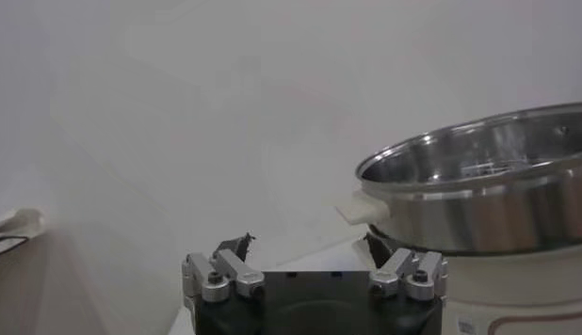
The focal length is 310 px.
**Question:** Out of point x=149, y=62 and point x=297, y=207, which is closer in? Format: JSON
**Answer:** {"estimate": "point x=149, y=62"}

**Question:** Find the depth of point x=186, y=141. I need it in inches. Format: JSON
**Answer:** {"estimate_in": 26}

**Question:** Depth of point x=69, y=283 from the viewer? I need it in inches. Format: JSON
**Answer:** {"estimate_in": 26}

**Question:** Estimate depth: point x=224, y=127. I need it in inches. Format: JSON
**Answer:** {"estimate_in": 26}

